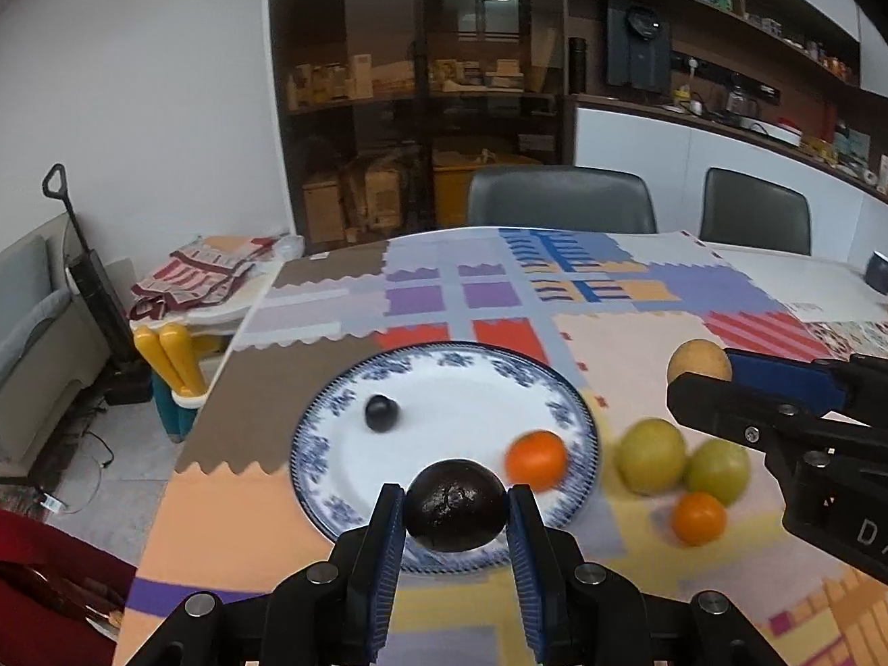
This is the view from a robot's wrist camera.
Operator: i need the depth for the blue-and-white plate at [465, 399]
Measure in cm. Reply in plain English.
Robot: Looks like 33.1 cm.
Operator: How wide does the orange at [536, 460] measure? Measure in cm. Reply in plain English.
Robot: My estimate is 3.9 cm.
Operator: Quick one: depth of the small yellow fruit at [697, 356]? Measure in cm. Reply in plain English.
Robot: Approximately 13.0 cm.
